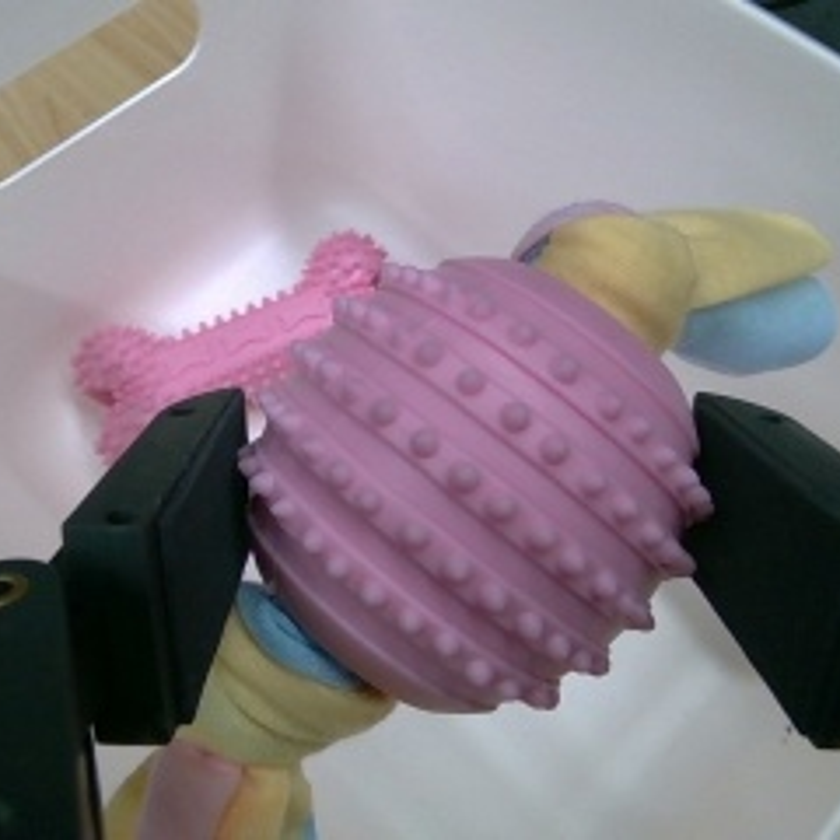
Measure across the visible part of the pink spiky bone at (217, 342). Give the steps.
True span ≈ 10.5 cm
Opposite edges: (97, 398), (380, 267)
Apparent span = √((380 − 97)² + (398 − 267)²) = 312 px
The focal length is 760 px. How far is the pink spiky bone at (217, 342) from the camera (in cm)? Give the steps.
Distance = focal length × true span ÷ apparent span = 760 × 10.5 ÷ 312 = 25.6 cm
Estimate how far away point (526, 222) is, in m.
0.247
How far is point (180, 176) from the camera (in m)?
0.256
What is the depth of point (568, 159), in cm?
21.5
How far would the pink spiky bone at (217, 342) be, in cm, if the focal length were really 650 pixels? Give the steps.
Distance = focal length × true span ÷ apparent span = 650 × 10.5 ÷ 312 = 21.9 cm
